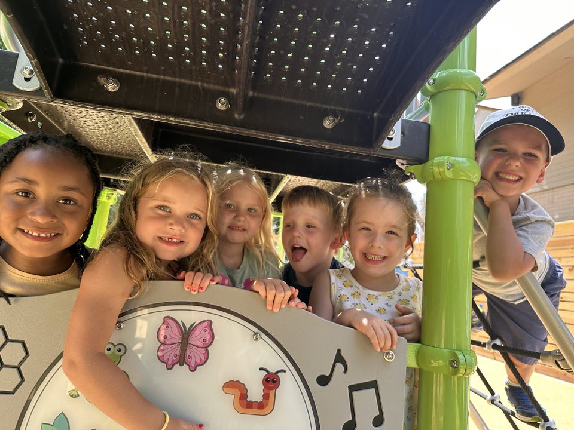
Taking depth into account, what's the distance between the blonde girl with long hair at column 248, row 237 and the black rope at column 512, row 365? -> 0.80 meters
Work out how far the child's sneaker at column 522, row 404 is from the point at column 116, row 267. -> 1.41 meters
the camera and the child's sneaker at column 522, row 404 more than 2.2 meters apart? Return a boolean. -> false
